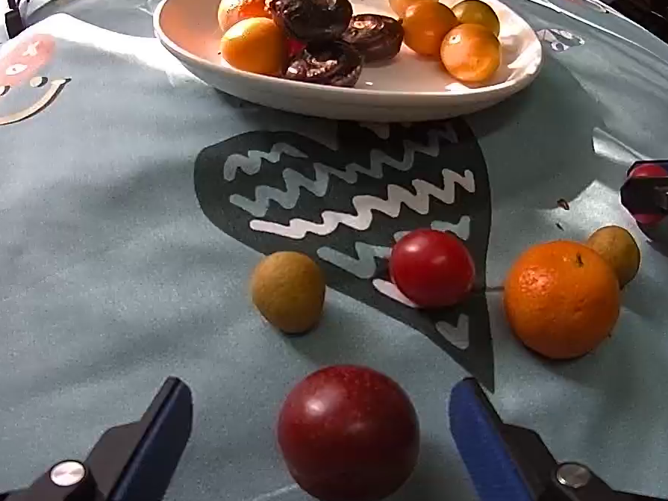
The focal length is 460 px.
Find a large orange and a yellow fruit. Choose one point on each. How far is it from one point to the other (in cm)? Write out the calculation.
Large orange: at (562, 297), depth: about 13.6 cm
Yellow fruit: at (288, 287), depth: about 14.8 cm
Gap in the image plane: about 9.0 cm
Depth gap = 14.8 - 13.6 = 1.2 cm
Straight-line distance = sqrt(gap in the image plane^2 + depth gap^2) = sqrt(9.0^2 + 1.2^2) = 9.1 cm
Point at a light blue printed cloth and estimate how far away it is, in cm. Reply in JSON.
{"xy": [10, 237], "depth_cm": 17.7}
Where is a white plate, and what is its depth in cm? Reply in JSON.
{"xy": [392, 95], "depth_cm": 19.0}
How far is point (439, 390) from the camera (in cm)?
14.7
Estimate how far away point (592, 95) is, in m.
0.275
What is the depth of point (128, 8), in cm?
33.3
